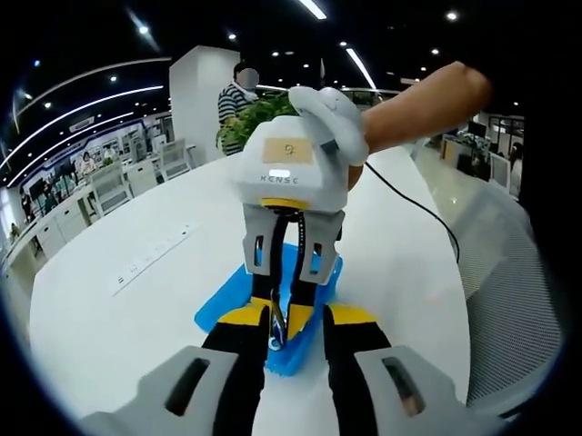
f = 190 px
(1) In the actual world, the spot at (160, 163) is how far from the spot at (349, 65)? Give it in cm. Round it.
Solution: 490cm
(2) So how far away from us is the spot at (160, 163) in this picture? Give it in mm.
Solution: 2063mm
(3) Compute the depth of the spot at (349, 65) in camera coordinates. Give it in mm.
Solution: 3707mm
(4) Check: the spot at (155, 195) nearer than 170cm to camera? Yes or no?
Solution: yes
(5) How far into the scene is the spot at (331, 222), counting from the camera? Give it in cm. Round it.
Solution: 15cm
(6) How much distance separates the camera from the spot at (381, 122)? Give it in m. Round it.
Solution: 0.18m
